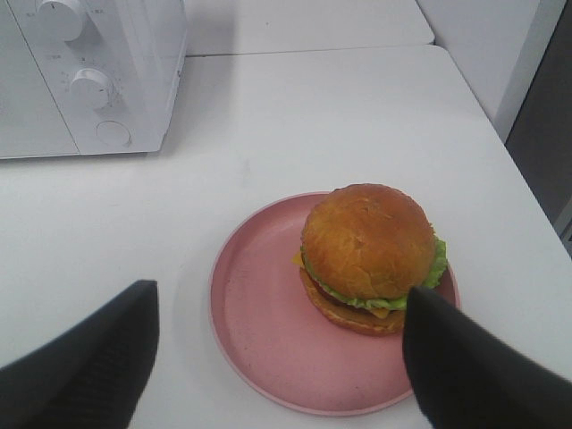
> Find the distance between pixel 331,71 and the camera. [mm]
Roughly 648 mm
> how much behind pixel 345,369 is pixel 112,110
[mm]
Roughly 144 mm
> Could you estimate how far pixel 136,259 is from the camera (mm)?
Roughly 423 mm
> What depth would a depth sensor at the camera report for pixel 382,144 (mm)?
Roughly 530 mm
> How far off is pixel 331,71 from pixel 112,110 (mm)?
Roughly 315 mm
